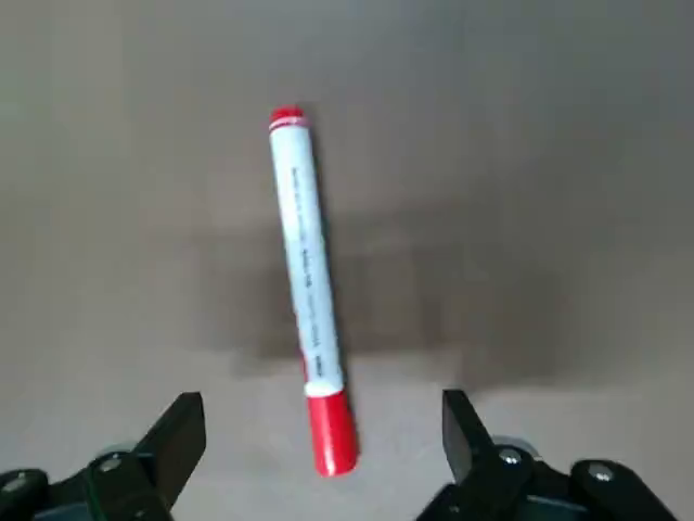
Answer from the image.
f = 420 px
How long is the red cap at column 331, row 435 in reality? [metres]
Around 0.029 meters, longest side.
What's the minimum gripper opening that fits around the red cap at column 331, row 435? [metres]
About 0.016 meters, judging by the image.
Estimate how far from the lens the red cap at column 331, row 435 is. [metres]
Somewhere near 0.156 meters.
